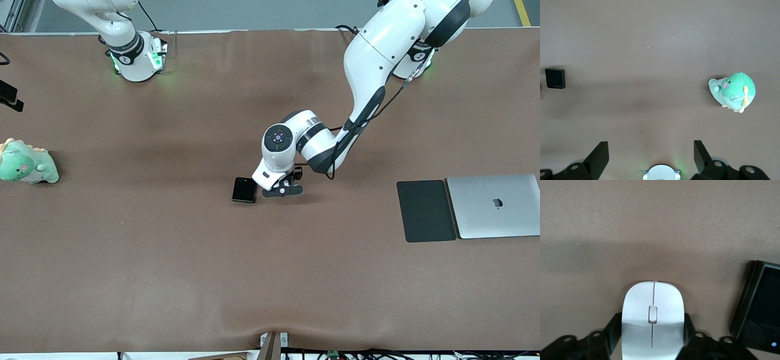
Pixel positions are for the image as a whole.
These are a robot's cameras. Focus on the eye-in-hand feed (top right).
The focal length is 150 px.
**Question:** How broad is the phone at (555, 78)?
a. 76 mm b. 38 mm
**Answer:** a

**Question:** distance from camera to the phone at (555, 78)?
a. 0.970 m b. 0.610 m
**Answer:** b

